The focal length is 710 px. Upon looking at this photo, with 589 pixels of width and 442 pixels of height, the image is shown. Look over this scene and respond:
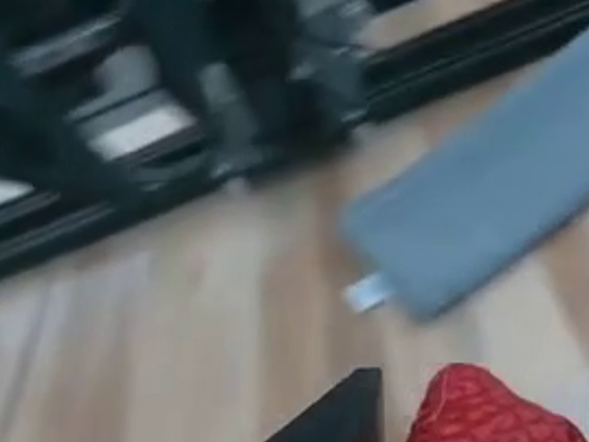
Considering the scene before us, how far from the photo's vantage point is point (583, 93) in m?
0.44

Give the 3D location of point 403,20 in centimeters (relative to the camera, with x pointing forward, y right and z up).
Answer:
(66.6, 10.2, 18.4)

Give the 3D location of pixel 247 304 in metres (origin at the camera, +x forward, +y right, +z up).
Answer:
(0.477, -0.029, -0.055)

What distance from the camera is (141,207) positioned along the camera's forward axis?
0.60 meters

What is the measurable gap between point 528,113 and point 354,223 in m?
0.13

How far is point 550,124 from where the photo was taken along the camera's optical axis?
437 mm

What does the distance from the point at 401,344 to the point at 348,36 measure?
0.35m

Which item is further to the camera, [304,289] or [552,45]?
[552,45]

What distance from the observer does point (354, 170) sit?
530 millimetres

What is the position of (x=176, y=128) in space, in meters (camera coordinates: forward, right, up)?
(0.695, -0.104, 0.084)

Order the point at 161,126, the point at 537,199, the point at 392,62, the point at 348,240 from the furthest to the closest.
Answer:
the point at 161,126 > the point at 392,62 > the point at 348,240 > the point at 537,199

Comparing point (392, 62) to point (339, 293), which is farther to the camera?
point (392, 62)

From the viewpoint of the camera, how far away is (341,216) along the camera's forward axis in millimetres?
467

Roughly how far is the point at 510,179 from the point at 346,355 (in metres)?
0.14

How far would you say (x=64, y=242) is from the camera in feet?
2.06

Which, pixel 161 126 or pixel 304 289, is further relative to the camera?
pixel 161 126

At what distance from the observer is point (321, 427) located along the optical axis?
0.269ft

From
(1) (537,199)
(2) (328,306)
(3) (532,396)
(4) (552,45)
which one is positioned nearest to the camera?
(3) (532,396)

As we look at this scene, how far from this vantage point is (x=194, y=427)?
419mm

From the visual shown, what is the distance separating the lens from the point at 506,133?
45.1 cm

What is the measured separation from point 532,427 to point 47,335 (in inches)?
20.37

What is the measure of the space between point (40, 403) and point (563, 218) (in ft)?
1.18

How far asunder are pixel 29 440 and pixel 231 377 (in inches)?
5.67
